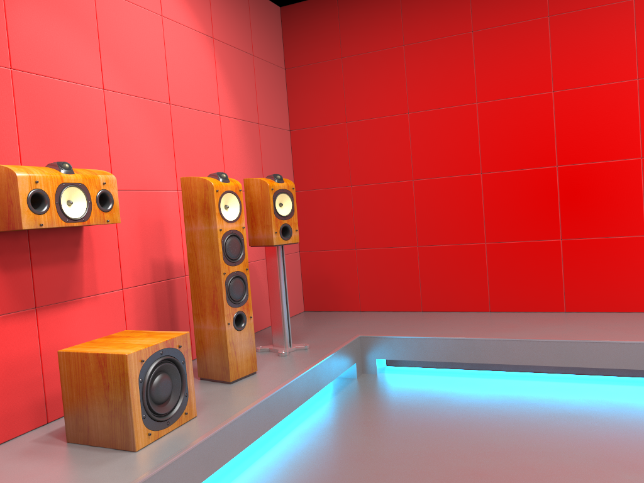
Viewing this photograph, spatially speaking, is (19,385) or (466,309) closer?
(19,385)

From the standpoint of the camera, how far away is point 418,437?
2.55 meters

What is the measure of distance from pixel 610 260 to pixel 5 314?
3.50m

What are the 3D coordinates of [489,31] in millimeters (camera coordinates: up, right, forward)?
(1461, 1168, 3885)

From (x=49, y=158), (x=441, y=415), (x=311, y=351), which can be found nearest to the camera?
(x=49, y=158)

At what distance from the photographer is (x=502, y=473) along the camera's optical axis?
216cm

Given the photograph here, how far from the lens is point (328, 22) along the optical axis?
437cm

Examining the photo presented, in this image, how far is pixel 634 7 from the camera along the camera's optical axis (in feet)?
11.6

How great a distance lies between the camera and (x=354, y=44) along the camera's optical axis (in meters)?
4.29

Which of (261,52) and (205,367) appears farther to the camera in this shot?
(261,52)

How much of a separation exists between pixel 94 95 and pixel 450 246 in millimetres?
2601

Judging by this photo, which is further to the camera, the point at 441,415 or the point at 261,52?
the point at 261,52

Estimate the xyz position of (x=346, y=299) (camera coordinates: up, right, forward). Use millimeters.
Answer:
(-468, 195, 4491)

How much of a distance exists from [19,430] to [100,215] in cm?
93

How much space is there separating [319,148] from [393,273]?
3.80ft

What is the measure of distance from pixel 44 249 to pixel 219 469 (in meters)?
1.21

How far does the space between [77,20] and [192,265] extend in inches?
50.6

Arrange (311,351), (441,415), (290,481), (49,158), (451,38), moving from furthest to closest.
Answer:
(451,38), (311,351), (441,415), (49,158), (290,481)

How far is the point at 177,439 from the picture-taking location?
210cm

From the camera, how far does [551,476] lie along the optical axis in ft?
6.91

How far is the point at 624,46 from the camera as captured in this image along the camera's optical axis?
356cm

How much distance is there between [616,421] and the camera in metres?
2.56

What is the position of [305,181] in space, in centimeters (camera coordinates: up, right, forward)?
(49, -14, 456)
